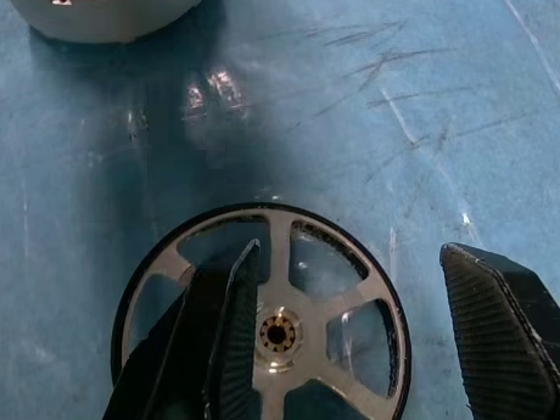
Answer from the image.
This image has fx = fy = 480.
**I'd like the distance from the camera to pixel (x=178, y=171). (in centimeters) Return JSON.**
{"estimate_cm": 18.7}

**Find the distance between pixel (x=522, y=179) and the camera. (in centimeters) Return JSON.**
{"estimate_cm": 18.0}

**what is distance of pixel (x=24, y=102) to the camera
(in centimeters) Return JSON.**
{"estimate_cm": 20.9}

